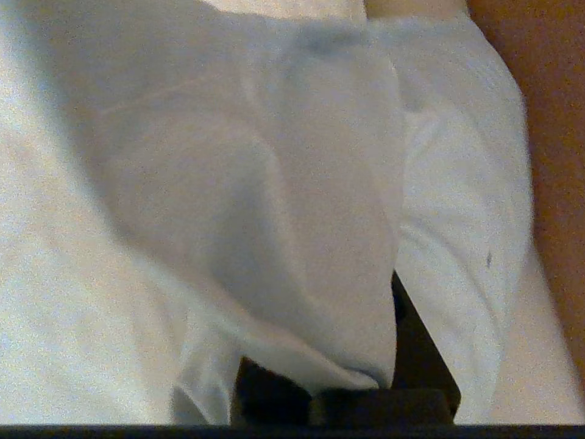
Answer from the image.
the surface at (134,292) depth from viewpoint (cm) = 30.1
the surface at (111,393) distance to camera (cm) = 27.7
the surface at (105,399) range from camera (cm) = 27.4
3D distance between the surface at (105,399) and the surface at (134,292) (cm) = 7.6
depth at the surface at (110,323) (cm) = 29.0
